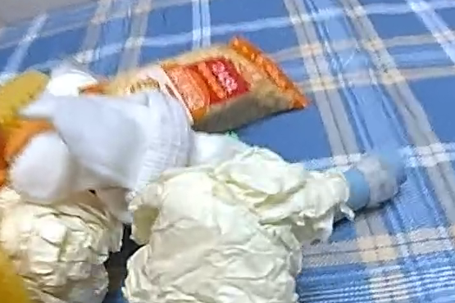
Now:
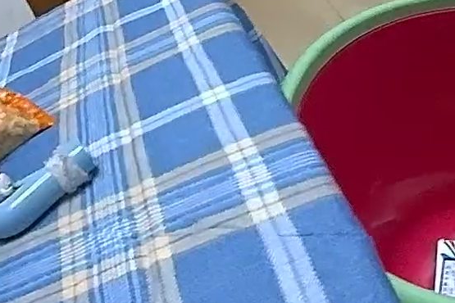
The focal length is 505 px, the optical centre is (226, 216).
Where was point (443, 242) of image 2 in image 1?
out of view
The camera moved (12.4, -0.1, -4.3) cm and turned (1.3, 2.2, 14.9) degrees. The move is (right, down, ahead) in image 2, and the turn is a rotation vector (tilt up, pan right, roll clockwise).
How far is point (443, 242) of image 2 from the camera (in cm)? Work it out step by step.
Same point in image 1: out of view, so can't triangulate
Depth: about 43.4 cm
